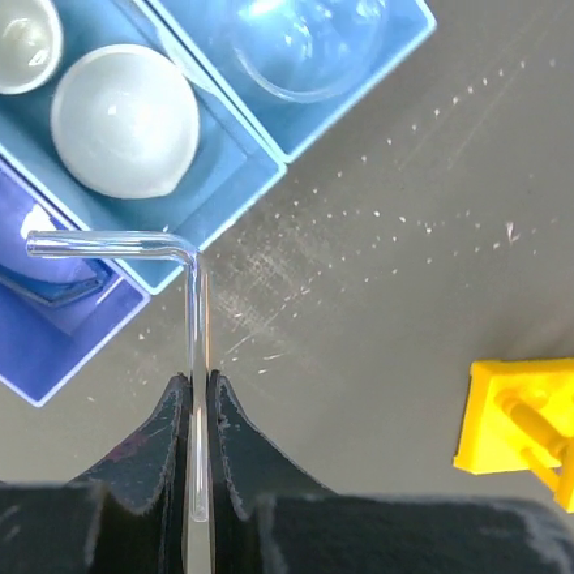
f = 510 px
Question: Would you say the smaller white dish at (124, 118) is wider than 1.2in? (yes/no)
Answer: yes

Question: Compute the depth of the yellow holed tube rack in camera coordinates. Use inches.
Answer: 11.8

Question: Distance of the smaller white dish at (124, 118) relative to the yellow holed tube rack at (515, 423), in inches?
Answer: 10.8

